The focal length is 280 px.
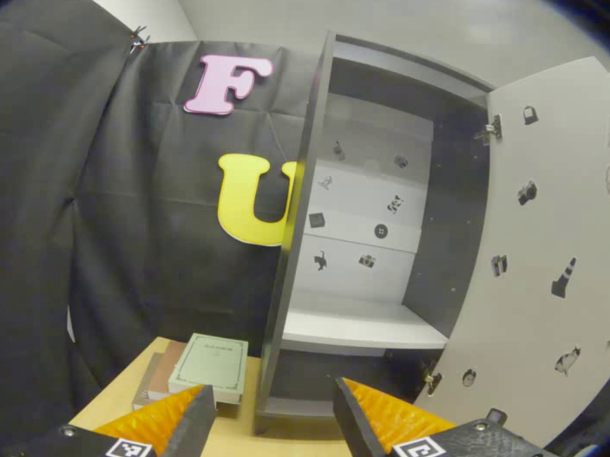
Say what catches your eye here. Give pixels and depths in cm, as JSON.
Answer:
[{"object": "open cabinet", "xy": [362, 218], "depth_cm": 74.5}]

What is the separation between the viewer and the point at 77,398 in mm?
619

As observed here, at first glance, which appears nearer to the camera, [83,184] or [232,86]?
[83,184]

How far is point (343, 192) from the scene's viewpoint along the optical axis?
0.739 metres

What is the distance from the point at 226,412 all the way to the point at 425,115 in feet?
3.580

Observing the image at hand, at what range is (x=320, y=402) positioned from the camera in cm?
50.1

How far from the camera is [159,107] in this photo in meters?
0.842

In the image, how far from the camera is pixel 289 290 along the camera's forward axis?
423mm

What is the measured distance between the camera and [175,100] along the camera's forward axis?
2.817ft

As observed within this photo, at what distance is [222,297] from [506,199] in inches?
34.00

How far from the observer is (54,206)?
624 millimetres

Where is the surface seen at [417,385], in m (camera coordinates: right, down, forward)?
(0.284, 0.411, 0.520)

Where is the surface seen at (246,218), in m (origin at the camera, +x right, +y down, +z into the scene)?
(-0.186, -0.036, 0.874)

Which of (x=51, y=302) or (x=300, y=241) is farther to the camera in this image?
(x=51, y=302)

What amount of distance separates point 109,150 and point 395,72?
0.934 m

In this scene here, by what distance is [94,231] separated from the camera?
771 millimetres

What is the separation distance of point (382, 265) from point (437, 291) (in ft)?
0.636
